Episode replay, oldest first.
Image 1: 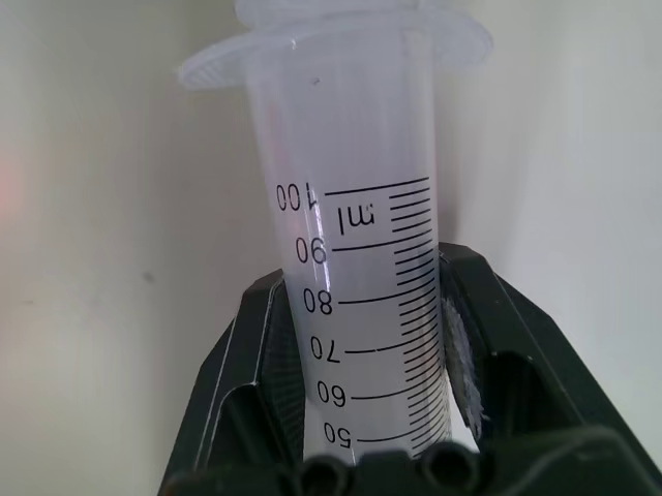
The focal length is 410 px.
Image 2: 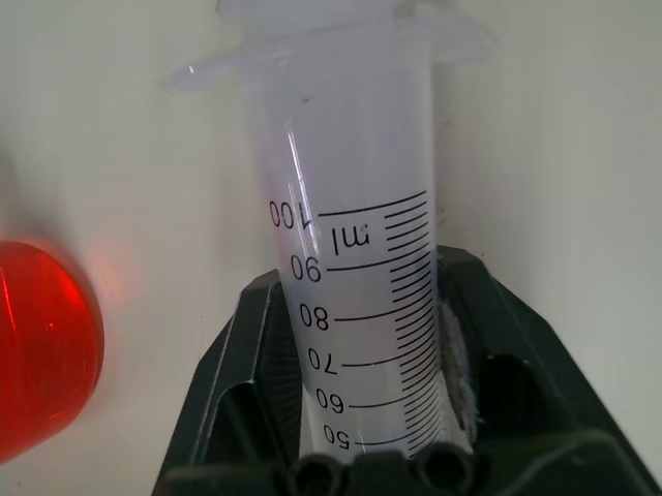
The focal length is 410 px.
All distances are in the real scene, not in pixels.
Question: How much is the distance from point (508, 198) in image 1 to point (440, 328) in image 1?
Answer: 3.8 centimetres

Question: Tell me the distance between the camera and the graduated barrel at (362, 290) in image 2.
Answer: 7.4 centimetres

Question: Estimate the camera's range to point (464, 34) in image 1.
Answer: 8.0 centimetres

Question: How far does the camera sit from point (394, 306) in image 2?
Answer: 7.6 centimetres

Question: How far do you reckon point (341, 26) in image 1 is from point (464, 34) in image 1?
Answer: 3.0 centimetres

